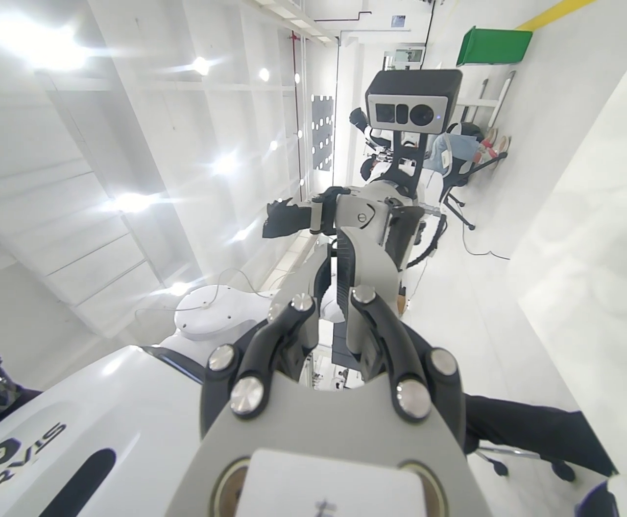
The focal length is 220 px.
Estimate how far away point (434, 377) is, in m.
0.065
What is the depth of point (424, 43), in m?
5.444
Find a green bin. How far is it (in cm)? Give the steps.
Pixel: (482, 45)
Edges: (461, 46), (525, 51)
Apparent span = √((525 − 461)² + (51 − 46)²) = 64 px
Real span ≈ 49.5 cm
Depth = focal length × real span ÷ apparent span = 220 × 49.5 ÷ 64 = 170.2 cm
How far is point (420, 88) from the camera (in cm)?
16.3
